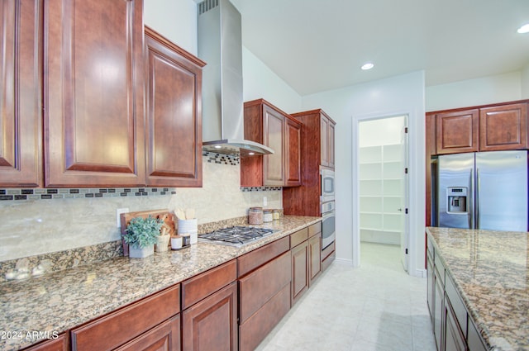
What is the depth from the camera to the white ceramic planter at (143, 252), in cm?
145.1
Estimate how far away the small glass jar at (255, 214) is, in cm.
273.7
